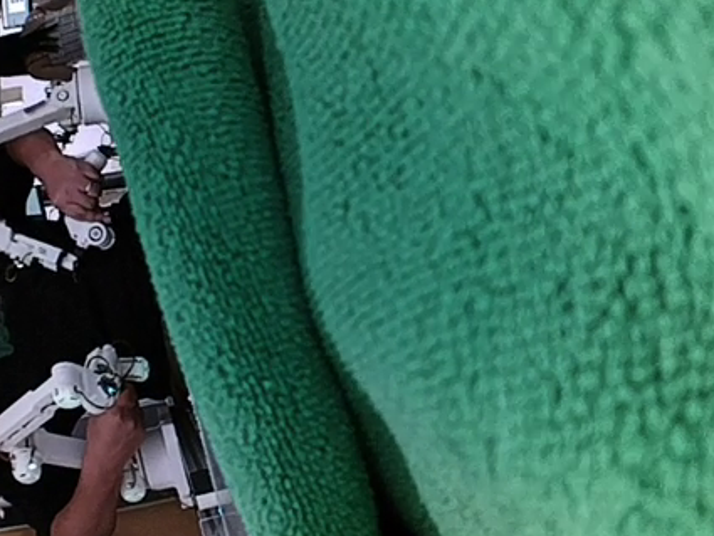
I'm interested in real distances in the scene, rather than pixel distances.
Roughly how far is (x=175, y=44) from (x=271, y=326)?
38mm

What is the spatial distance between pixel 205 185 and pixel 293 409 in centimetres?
3.0

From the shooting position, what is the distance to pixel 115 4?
0.214 feet

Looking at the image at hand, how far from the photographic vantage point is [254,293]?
0.227ft

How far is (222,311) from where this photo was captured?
0.068m

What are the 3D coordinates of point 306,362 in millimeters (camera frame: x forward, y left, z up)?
(72, 6, -12)

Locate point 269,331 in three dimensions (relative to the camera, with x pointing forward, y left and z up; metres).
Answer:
(0.070, 0.011, -0.008)

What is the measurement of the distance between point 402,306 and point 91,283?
0.898m

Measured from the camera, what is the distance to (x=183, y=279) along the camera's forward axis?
6.8 cm

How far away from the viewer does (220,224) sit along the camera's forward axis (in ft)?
0.224

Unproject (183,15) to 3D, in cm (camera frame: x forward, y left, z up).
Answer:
(6.7, 2.2, 3.3)

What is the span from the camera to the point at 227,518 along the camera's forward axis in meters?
0.547

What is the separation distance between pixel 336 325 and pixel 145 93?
0.038 m

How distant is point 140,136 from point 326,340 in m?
0.035

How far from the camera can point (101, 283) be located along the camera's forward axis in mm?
855

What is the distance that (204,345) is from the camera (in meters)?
0.068

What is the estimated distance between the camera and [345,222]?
6.8cm

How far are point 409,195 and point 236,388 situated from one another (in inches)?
1.23
